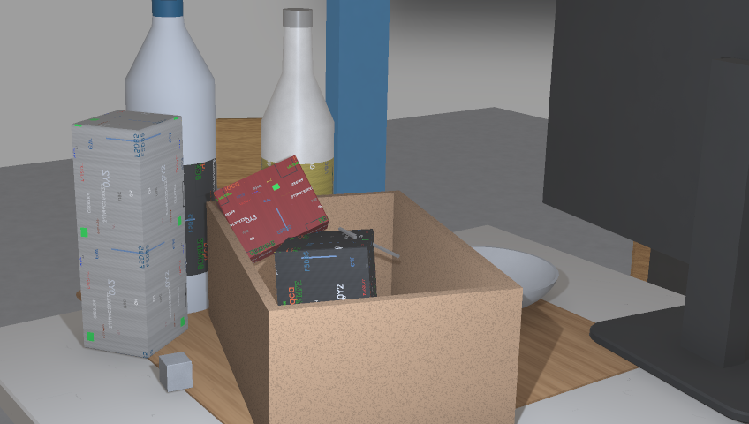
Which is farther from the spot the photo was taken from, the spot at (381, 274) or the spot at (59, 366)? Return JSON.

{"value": "spot at (381, 274)"}

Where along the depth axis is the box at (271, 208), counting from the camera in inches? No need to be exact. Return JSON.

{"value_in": 38}

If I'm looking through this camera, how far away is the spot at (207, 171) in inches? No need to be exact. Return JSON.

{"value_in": 41}

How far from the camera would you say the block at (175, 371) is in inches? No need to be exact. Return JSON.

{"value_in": 35}

